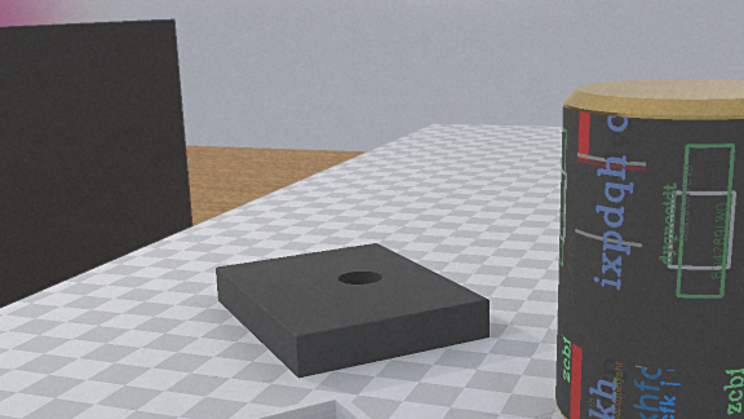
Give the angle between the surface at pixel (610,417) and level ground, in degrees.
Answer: 90
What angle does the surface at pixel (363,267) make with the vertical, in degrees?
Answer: 88
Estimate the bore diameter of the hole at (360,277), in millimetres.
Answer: 20
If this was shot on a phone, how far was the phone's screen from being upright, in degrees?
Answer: 13
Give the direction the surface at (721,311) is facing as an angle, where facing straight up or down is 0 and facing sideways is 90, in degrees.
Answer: 90
